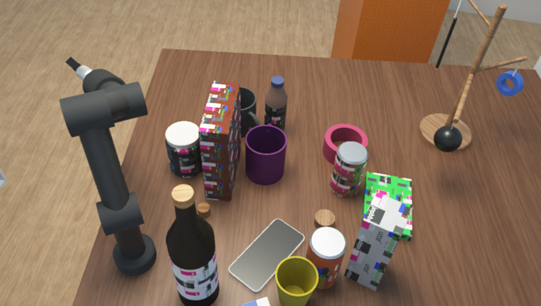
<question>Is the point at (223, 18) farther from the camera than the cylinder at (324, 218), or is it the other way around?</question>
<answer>The point at (223, 18).</answer>
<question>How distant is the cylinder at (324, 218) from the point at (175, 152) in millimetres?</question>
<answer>347 mm.</answer>
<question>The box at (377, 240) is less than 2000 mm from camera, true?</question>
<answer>Yes.</answer>
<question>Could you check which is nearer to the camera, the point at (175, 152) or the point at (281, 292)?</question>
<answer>The point at (281, 292).</answer>
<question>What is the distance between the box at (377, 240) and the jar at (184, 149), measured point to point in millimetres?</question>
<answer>444 mm.</answer>
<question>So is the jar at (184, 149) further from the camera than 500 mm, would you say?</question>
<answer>Yes.</answer>
